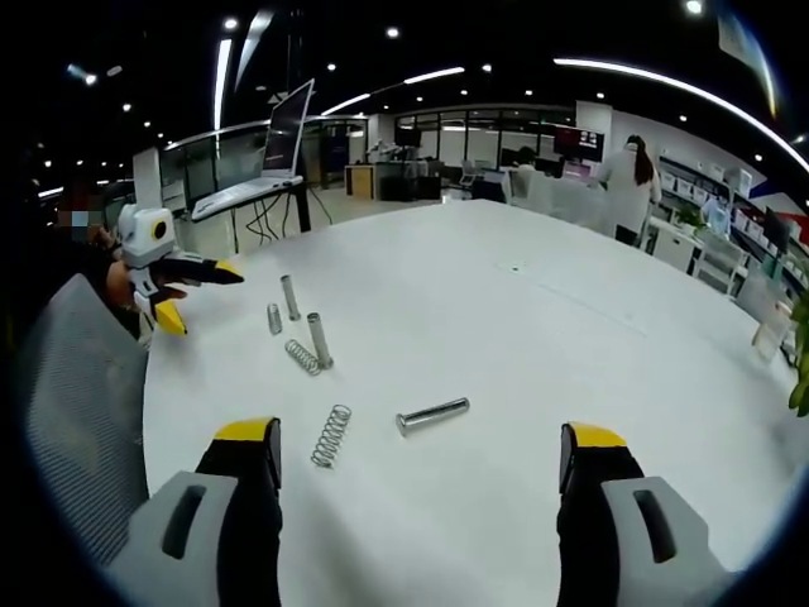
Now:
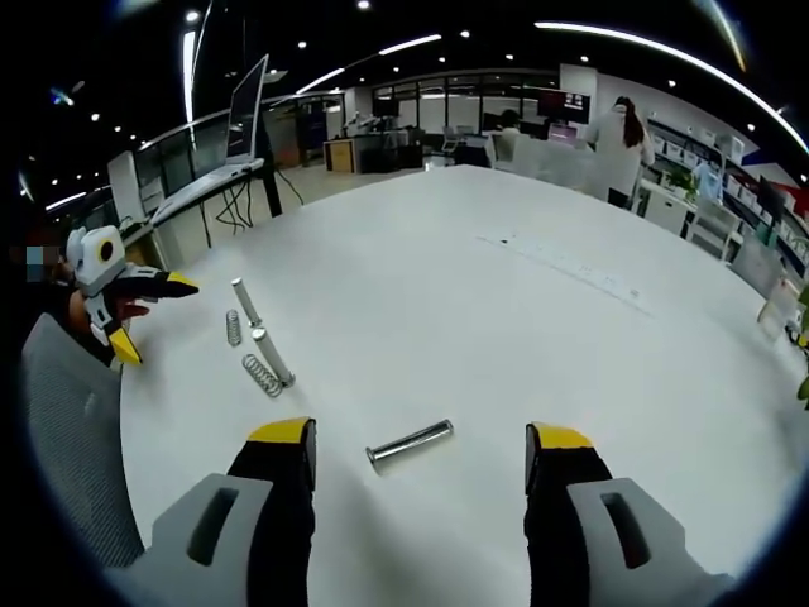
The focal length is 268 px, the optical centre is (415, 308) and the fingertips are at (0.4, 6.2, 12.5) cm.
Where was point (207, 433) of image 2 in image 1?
[244, 403]
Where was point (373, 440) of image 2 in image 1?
[403, 409]
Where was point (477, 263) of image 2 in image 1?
[492, 286]
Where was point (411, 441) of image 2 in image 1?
[435, 413]
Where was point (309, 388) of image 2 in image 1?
[346, 371]
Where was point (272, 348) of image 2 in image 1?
[320, 331]
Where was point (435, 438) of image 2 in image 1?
[454, 412]
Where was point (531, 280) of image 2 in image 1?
[540, 302]
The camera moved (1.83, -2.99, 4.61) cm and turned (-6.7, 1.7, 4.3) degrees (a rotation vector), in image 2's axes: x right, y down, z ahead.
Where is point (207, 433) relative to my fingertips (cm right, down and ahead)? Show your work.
Same point in image 1: (244, 403)
Lens distortion: too large to triangulate
Depth by eye ≈ 15.6 cm
Right of the camera ≈ -17.5 cm
Down from the camera ≈ 10.4 cm
From the fingertips = (right, down, depth) - fingertips = (-17.5, 10.4, 15.6) - (0.4, 6.2, 12.5) = (-17.9, 4.2, 3.1) cm
Would the fingertips close on that exact spot? no
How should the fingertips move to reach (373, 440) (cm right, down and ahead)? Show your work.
Same point in image 1: (403, 409)
Lens distortion: too large to triangulate
Depth by eye ≈ 16.7 cm
Right of the camera ≈ -2.9 cm
Down from the camera ≈ 9.1 cm
From the fingertips = (right, down, depth) - fingertips = (-2.9, 9.1, 16.7) - (0.4, 6.2, 12.5) = (-3.3, 2.9, 4.2) cm
Would the fingertips close on that exact spot? no
